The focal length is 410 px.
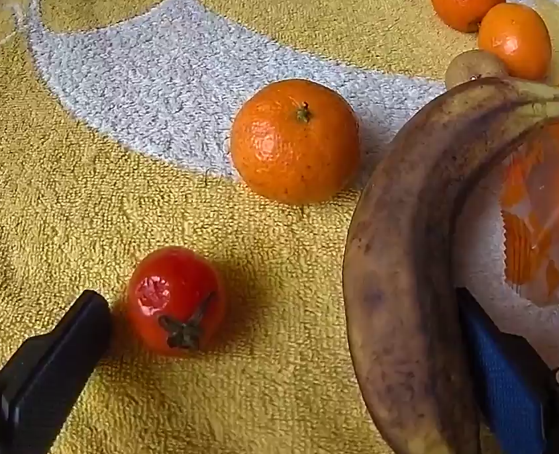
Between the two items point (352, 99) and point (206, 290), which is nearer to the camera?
point (206, 290)

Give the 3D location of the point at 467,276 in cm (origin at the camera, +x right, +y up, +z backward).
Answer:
(6.1, -1.7, -12.1)

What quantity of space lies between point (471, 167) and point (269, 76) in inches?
3.63

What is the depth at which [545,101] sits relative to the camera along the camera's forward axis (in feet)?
0.322

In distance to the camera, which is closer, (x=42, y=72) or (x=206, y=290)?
(x=206, y=290)

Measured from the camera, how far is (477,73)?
0.448ft

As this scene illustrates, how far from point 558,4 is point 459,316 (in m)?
0.249

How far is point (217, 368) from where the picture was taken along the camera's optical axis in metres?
0.106

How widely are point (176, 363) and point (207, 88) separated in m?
0.107

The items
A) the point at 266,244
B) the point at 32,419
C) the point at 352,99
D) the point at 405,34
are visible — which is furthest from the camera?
the point at 405,34

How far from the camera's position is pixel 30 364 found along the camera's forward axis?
0.243ft

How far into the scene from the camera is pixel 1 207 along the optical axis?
0.427ft

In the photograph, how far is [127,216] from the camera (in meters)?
0.130

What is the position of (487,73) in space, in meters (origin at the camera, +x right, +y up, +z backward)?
(0.082, 0.058, -0.135)

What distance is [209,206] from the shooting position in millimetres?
133

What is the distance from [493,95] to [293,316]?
8.8 cm

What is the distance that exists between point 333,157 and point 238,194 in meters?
0.038

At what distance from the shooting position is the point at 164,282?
0.096 meters

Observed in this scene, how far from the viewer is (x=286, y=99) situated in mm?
112

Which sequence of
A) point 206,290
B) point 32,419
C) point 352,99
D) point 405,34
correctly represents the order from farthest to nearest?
point 405,34, point 352,99, point 206,290, point 32,419

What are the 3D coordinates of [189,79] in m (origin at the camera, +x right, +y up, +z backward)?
(-0.038, 0.061, -0.160)

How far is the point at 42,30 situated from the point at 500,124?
22.1cm

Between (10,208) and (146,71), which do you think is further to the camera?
(146,71)
